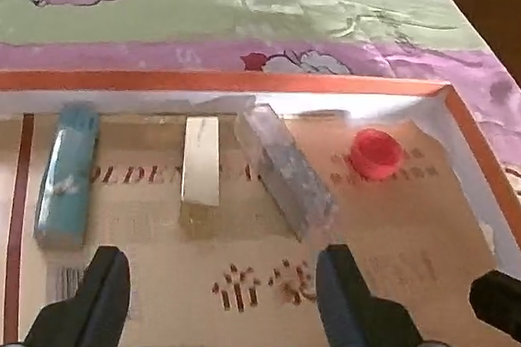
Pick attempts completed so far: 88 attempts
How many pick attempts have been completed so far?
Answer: 88 attempts
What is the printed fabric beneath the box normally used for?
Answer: It is normally used to cover a surface such as a bed or a table.
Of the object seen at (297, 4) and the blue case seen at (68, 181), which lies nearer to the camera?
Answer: The nearer one is the blue case.
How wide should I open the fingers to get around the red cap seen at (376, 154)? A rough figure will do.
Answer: 3 cm
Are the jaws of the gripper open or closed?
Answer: Open
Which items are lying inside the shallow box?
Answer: A blue block, a pale gold block, a clear plastic block and a red cap
